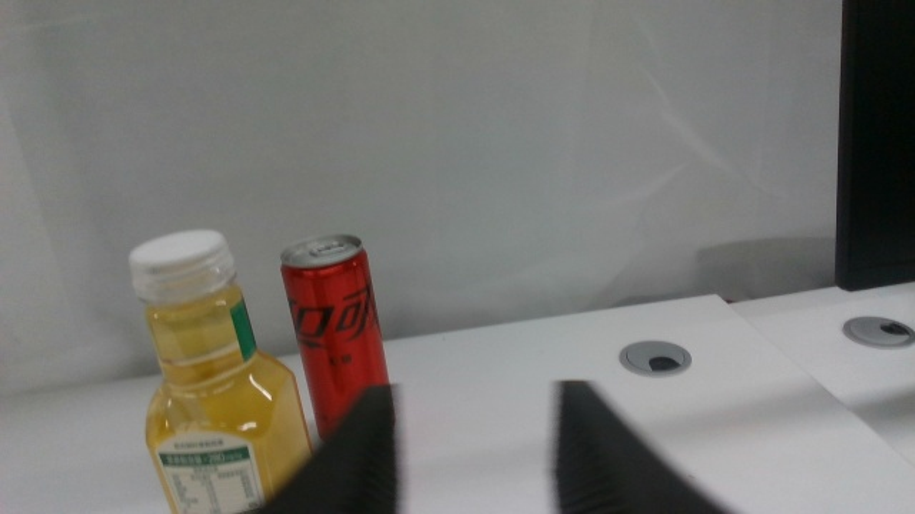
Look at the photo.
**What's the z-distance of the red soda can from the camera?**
0.41 m.

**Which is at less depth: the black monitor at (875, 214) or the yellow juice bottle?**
The yellow juice bottle.

